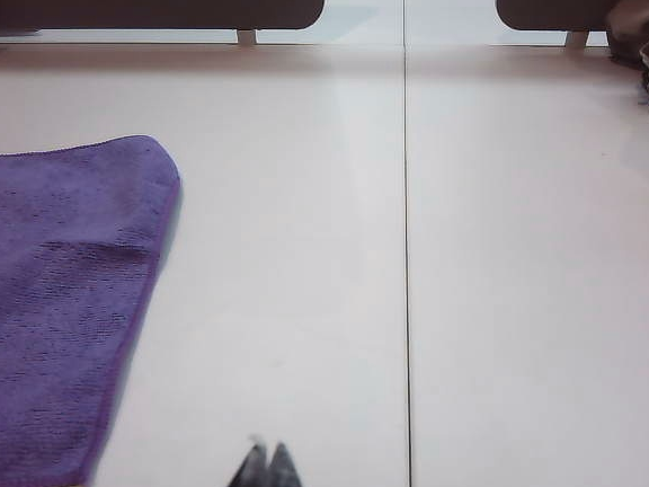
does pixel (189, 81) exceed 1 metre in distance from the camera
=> no
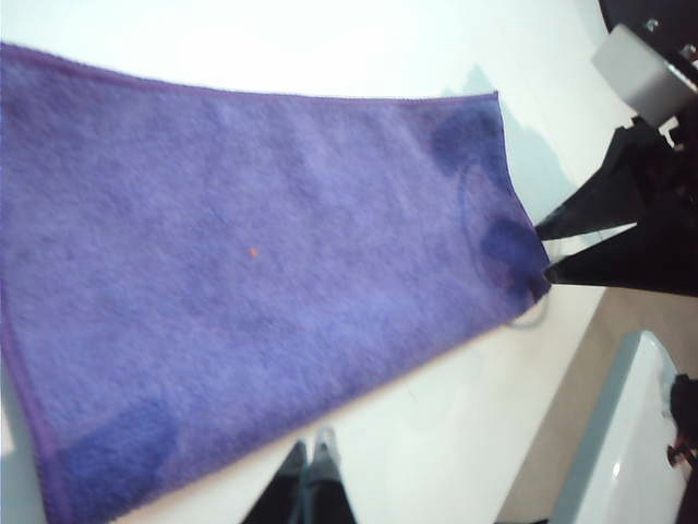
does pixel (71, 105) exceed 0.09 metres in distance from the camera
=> yes
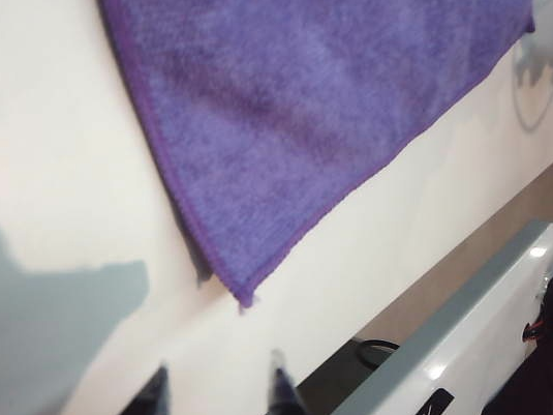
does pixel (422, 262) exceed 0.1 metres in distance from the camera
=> yes
